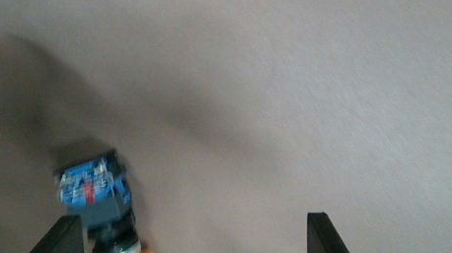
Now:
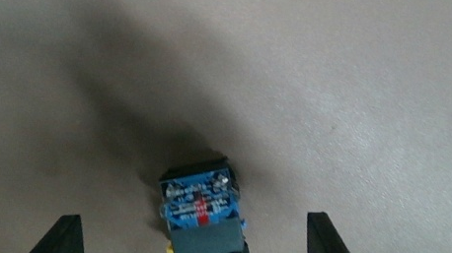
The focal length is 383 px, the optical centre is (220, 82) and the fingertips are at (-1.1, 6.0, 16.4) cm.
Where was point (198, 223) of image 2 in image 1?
[86, 202]
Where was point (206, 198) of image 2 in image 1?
[89, 184]
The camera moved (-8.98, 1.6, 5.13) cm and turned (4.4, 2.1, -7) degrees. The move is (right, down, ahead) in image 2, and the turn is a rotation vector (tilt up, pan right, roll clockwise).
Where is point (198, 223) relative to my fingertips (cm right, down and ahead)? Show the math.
Match in image 1: (86, 202)
Lens distortion: small
With the camera's turn undone = (86, 202) rotated by (-4.4, -2.1, 7) degrees = (50, 218)
Shift in x = 50 - 198 = -148 px
Pixels from centre = 50 - 220 = -170 px
Depth = (focal length * move right - pixels from centre * move ahead) / shift = (383 * (-8.98) - (-170) * 5.13) / (-148) = (-3439.34 - (-872.1)) / (-148) = -2567.24 / (-148) = 17.3 cm
Right of the camera = (x - centre x) * depth / focal length = (198 - 220) * 17.3 / 383 = -1.0 cm
Down from the camera = (y - centre y) * depth / focal length = (223 - 82) * 17.3 / 383 = 6.4 cm
From the fingertips = (right, down, depth) - fingertips = (-1.0, 6.4, 17.3) - (-1.1, 6.0, 16.4) = (0.1, 0.4, 0.9) cm
If I closed now, would that point be between the fingertips? maybe
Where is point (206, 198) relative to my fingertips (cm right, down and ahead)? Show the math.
Match in image 1: (89, 184)
Lens distortion: small
With the camera's turn undone = (89, 184) rotated by (-4.4, -2.1, 7) degrees = (56, 199)
Shift in x = 56 - 206 = -150 px
Pixels from centre = 56 - 220 = -164 px
Depth = (focal length * move right - pixels from centre * move ahead) / shift = (383 * (-8.98) - (-164) * 5.13) / (-150) = (-3439.34 - (-841.32)) / (-150) = -2598.02 / (-150) = 17.3 cm
Right of the camera = (x - centre x) * depth / focal length = (206 - 220) * 17.3 / 383 = -0.6 cm
Down from the camera = (y - centre y) * depth / focal length = (198 - 82) * 17.3 / 383 = 5.2 cm
From the fingertips = (right, down, depth) - fingertips = (-0.6, 5.2, 17.3) - (-1.1, 6.0, 16.4) = (0.5, -0.8, 0.9) cm
If I closed now, would that point be between the fingertips? maybe
